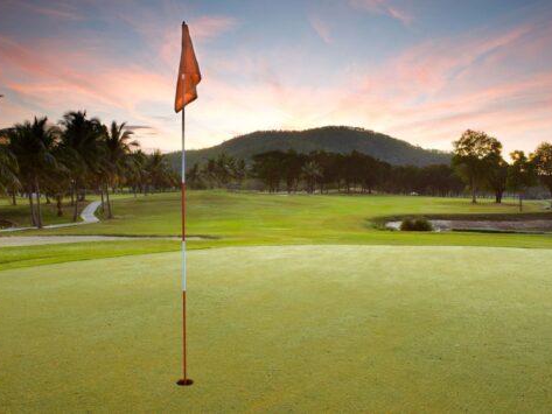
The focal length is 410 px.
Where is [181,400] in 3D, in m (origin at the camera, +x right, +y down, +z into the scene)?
(-0.92, 1.88, 3.95)

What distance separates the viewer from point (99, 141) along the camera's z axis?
50.3 metres

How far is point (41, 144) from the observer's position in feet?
134

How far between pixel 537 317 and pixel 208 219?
44841mm

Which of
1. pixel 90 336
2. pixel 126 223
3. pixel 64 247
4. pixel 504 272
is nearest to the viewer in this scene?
pixel 90 336

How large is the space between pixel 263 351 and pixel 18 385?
2.73 meters

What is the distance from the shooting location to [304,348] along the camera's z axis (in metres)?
5.38

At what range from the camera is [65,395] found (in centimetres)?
401

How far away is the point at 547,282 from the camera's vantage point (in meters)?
9.44

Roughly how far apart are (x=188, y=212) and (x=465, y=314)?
174 feet

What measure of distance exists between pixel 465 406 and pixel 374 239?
20.9 meters

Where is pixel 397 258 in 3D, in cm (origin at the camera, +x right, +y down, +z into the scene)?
(386, 164, 1328)

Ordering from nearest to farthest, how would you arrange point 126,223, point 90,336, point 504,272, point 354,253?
point 90,336 → point 504,272 → point 354,253 → point 126,223

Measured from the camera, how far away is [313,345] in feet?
17.9

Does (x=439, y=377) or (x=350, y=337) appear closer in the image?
(x=439, y=377)

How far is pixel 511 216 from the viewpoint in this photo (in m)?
58.0

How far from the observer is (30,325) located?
6205 millimetres

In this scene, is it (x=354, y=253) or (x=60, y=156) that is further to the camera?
(x=60, y=156)

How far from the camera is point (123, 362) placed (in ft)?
15.9

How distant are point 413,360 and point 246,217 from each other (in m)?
46.5

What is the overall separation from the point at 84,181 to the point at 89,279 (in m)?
53.2

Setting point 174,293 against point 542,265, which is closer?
point 174,293

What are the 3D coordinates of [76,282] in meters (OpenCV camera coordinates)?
(-4.68, 1.78, 9.41)
